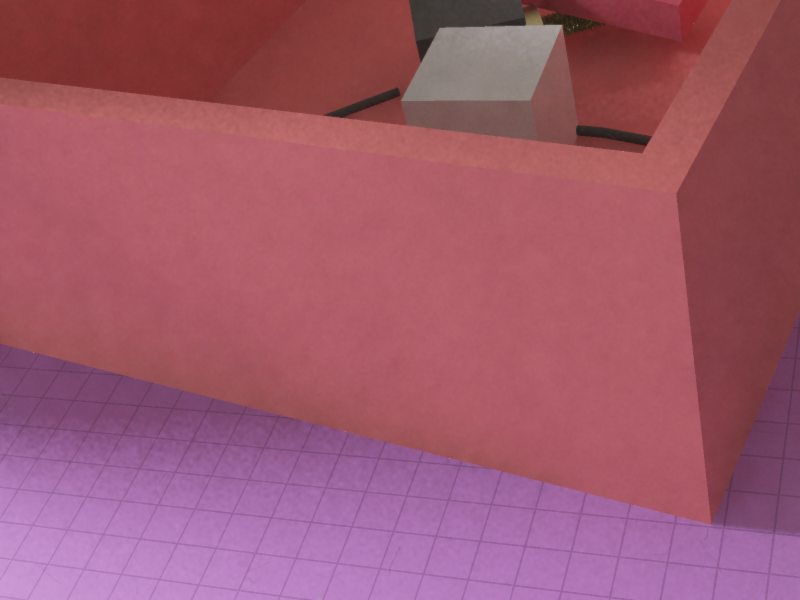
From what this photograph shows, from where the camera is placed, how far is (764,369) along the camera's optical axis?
0.395 meters

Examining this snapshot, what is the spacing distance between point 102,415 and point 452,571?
151 millimetres

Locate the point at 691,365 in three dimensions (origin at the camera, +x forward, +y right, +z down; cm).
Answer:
(32.9, 7.3, 1.6)

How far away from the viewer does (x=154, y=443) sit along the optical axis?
44.6 centimetres

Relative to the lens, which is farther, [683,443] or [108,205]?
[108,205]

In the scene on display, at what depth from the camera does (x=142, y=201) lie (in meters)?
0.394

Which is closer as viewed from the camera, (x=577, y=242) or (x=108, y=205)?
(x=577, y=242)

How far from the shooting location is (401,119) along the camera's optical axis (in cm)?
55.4

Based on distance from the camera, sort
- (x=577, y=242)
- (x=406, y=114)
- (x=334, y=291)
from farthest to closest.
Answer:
(x=406, y=114) > (x=334, y=291) > (x=577, y=242)

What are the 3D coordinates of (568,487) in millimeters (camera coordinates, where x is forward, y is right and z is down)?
(391, 50, 56)

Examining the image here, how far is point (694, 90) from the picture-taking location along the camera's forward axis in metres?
0.321

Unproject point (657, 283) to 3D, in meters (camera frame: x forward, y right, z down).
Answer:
(0.315, 0.062, -0.004)

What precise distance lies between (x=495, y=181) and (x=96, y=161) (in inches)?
5.38

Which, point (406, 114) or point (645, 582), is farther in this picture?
point (406, 114)

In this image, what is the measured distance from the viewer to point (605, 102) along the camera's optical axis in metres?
0.530

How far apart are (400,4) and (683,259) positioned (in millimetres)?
355

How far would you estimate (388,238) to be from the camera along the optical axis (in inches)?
13.84

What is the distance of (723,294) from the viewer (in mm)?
341

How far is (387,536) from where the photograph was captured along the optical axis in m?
0.394

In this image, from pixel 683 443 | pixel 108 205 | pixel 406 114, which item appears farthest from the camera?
pixel 406 114

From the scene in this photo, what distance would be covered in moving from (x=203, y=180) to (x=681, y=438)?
151mm

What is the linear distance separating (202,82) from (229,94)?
1.4 cm
